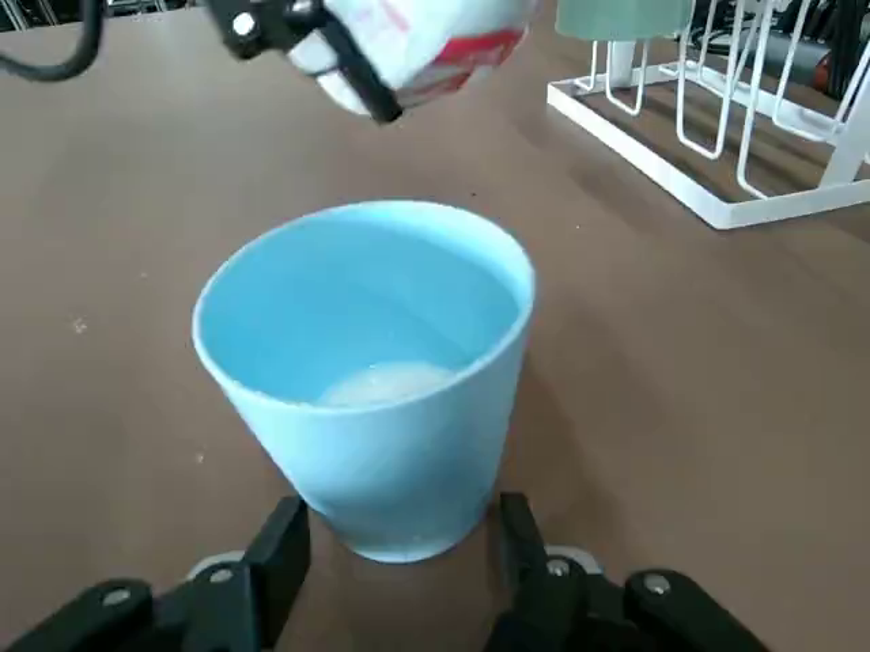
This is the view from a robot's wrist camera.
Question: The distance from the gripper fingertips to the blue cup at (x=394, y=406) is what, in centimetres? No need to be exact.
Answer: 8 cm

